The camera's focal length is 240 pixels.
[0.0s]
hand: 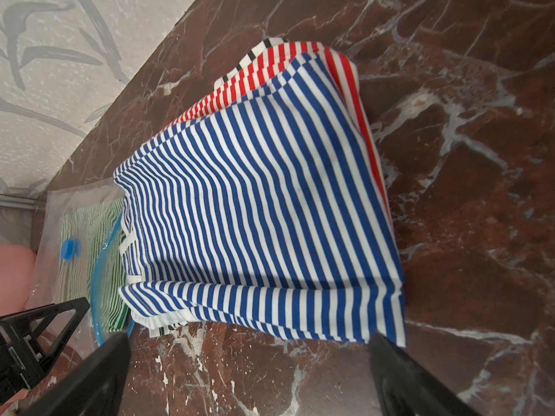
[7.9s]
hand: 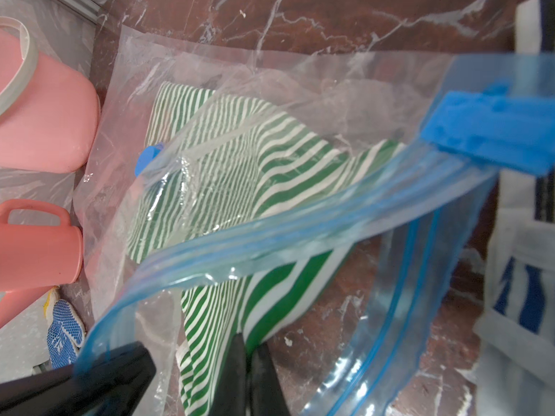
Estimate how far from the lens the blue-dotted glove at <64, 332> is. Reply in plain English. The distance from the camera to the blue-dotted glove at <64, 332> is 36 centimetres.
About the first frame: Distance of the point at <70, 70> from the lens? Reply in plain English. The point at <70, 70> appears at a camera distance of 42 centimetres.
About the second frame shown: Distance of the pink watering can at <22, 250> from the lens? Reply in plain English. Seen from the camera, the pink watering can at <22, 250> lies at a depth of 30 centimetres.
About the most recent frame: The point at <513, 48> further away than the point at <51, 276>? no
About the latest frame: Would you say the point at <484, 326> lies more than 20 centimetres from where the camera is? no
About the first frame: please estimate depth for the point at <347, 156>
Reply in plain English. The distance between the lens and the point at <347, 156> is 17 centimetres.
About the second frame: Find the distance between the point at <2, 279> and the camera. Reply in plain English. By my estimate, the point at <2, 279> is 28 centimetres from the camera.
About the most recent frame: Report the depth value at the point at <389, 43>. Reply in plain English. The point at <389, 43> has a depth from the camera of 16 centimetres.
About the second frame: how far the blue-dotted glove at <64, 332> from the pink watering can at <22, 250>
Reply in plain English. Measured point to point, the blue-dotted glove at <64, 332> and the pink watering can at <22, 250> are 15 centimetres apart.
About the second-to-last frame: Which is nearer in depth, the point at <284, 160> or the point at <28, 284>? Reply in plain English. Comparing the point at <284, 160> and the point at <28, 284>, the smaller distance from the camera belongs to the point at <284, 160>.
